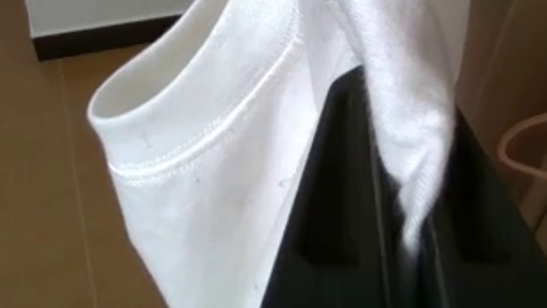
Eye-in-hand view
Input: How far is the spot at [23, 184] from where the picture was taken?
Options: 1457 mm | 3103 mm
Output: 1457 mm
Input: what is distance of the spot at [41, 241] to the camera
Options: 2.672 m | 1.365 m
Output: 1.365 m
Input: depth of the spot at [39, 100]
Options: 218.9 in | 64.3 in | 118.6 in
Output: 64.3 in
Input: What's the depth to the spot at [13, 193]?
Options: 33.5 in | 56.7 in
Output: 56.7 in
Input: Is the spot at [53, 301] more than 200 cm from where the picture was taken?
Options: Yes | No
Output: No
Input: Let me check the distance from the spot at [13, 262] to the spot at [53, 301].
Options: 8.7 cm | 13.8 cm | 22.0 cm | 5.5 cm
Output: 13.8 cm
